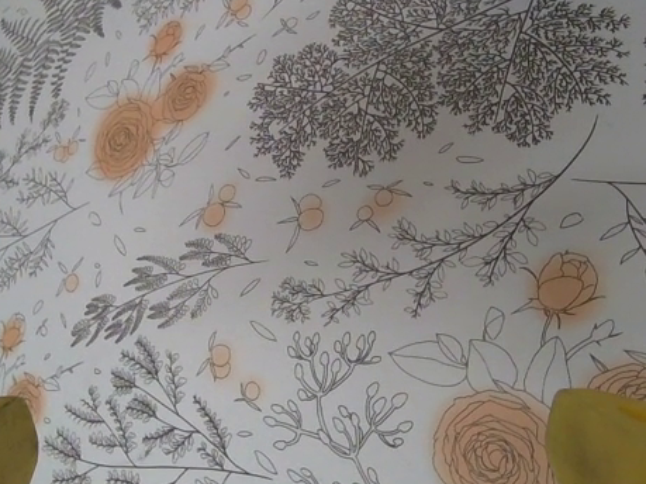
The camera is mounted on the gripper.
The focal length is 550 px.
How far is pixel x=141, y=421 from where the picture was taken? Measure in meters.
0.231 meters

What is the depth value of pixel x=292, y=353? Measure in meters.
0.208 meters

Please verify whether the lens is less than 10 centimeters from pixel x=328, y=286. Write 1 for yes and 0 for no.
0

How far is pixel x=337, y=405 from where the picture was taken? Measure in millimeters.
197 millimeters

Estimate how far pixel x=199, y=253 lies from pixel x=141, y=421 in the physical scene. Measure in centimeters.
7.4 centimeters

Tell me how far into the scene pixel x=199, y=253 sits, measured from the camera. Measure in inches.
9.3 inches

